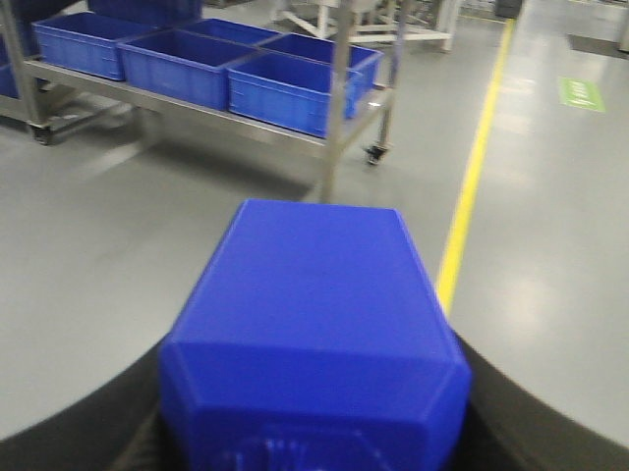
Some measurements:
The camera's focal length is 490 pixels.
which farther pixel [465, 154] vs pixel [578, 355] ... pixel [465, 154]
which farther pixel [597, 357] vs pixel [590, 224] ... pixel [590, 224]
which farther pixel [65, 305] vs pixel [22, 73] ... pixel [22, 73]
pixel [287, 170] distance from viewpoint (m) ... 2.31
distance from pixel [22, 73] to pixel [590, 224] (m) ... 2.55
